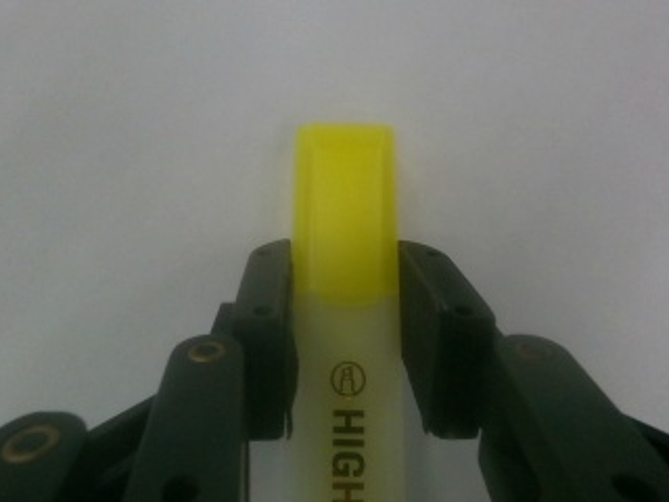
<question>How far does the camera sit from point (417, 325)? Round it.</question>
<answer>Roughly 8cm</answer>
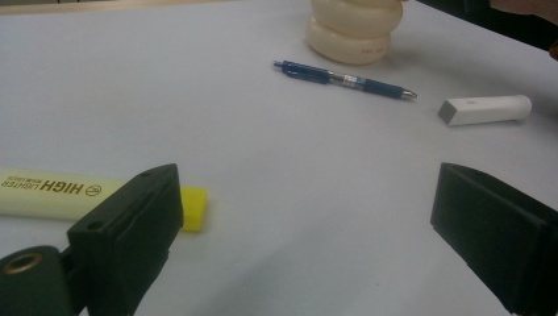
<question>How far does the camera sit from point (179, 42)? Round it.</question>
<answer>Roughly 31cm</answer>
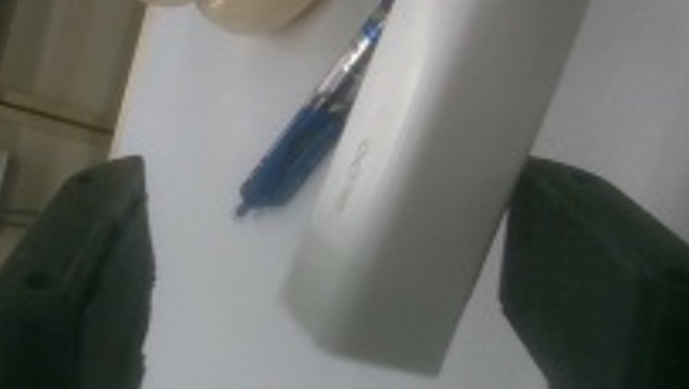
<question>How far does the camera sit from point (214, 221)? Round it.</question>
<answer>Roughly 28cm</answer>
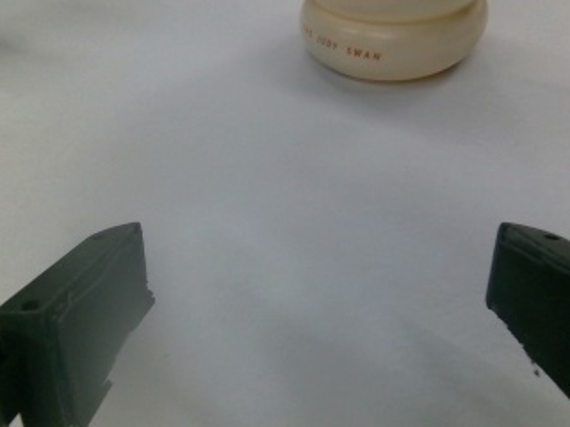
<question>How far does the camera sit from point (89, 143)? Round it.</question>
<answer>Roughly 20cm</answer>
